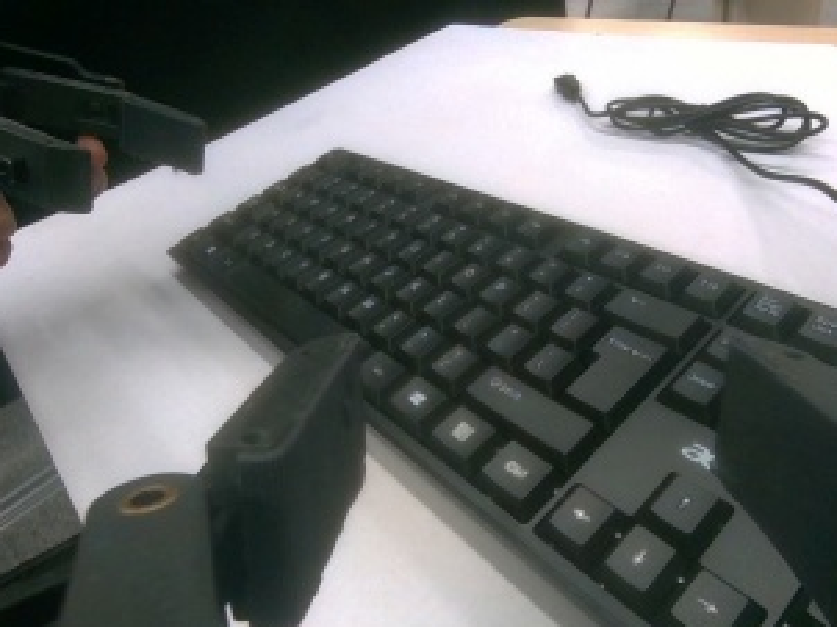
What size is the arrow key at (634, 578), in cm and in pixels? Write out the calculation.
True span ≈ 1.7 cm
Opposite edges: (620, 599), (660, 542)
Span in pixels = √((660 − 620)² + (599 − 542)²) = 70 px
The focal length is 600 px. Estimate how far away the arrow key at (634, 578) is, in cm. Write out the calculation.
Depth = focal length × true span ÷ span in pixels = 600 × 1.7 ÷ 70 = 14.6 cm
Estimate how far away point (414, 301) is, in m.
0.248
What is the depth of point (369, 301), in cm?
25.6
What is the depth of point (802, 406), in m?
0.078
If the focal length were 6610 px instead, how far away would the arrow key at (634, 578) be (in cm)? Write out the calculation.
Depth = focal length × true span ÷ span in pixels = 6610 × 1.7 ÷ 70 = 160.5 cm
